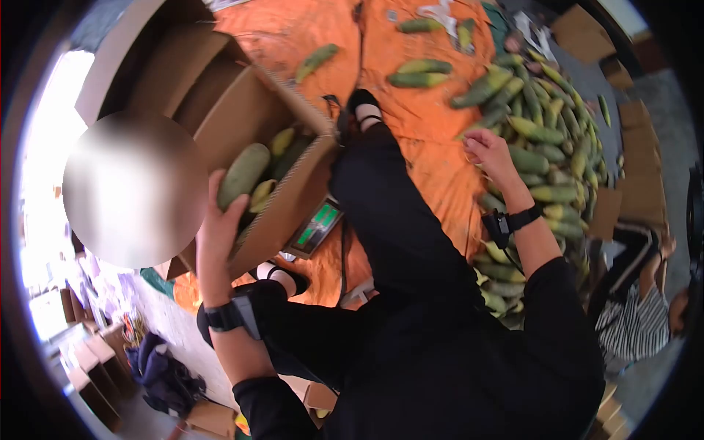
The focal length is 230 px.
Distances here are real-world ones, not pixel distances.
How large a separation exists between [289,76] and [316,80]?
106 millimetres

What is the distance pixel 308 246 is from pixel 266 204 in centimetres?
39.8

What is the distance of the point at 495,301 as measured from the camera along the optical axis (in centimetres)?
62.5

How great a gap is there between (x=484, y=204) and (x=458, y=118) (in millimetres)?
321

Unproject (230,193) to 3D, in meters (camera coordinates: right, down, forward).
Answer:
(-0.199, -0.040, 0.295)

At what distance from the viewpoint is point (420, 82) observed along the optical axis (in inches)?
25.98

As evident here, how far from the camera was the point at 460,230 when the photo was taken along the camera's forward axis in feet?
2.377

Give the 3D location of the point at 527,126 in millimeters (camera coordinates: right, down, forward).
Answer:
(563, -321, 573)

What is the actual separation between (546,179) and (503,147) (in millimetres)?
434

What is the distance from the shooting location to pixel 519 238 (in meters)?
0.311

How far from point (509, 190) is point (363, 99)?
551mm

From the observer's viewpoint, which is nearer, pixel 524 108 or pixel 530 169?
pixel 530 169

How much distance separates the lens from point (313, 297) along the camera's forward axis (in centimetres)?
71.6

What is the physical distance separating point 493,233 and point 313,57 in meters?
0.785

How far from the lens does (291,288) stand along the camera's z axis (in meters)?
0.604

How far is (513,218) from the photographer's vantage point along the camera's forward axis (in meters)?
0.322

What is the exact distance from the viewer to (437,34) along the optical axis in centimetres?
66.0

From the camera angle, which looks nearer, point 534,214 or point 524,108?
point 534,214

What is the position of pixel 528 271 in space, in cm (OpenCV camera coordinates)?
(28.0, 8.6, 29.9)

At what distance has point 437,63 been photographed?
65.0 cm
